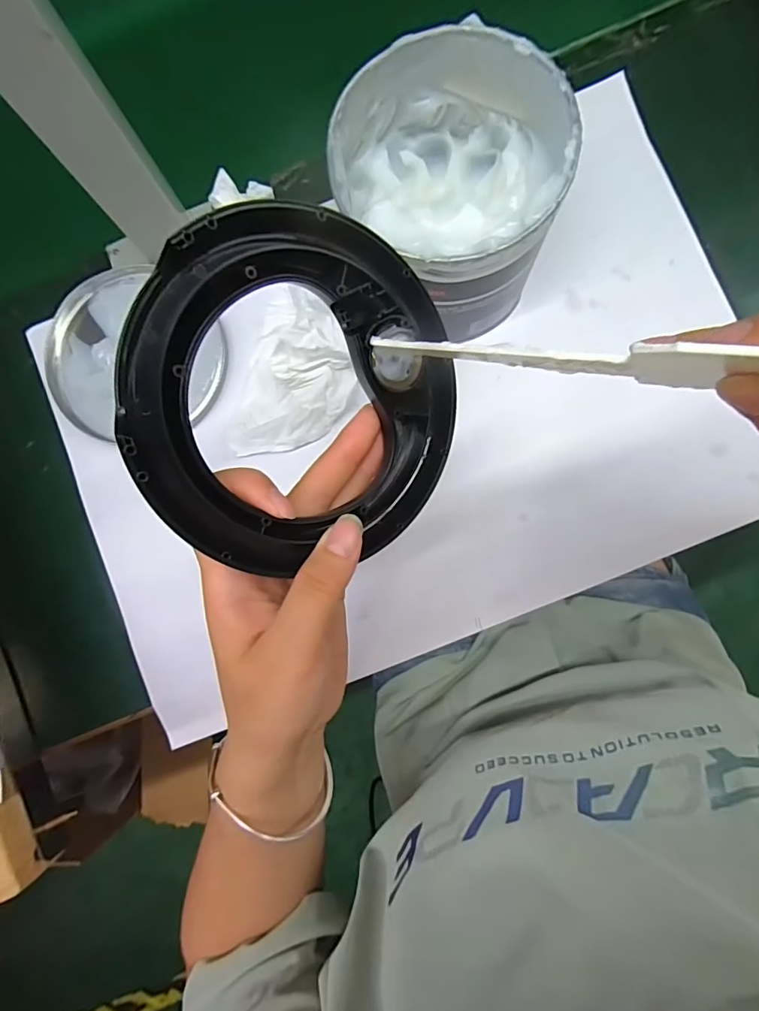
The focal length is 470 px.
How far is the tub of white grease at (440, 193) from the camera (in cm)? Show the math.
Edge pixels: (344, 90), (521, 297)
Physical size ≈ 16.9 cm
Size in pixels = √((521 − 344)² + (297 − 90)²) = 272 px
Depth = focal length × physical size ÷ size in pixels = 470 × 16.9 ÷ 272 = 29.2 cm
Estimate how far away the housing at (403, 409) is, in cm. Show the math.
Edge pixels: (285, 202), (285, 578)
Physical size ≈ 14.6 cm
Size in pixels = 578 − 202 = 376 px
Depth = focal length × physical size ÷ size in pixels = 470 × 14.6 ÷ 376 = 18.2 cm
